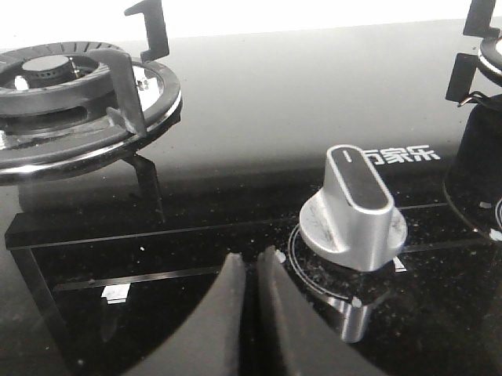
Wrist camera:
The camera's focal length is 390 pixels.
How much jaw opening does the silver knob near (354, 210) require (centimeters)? Roughly 3.8cm
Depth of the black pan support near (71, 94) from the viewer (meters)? Roughly 0.275m
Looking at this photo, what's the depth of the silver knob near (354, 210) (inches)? Roughly 5.1in
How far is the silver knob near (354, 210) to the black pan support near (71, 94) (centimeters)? Roughly 22.7cm
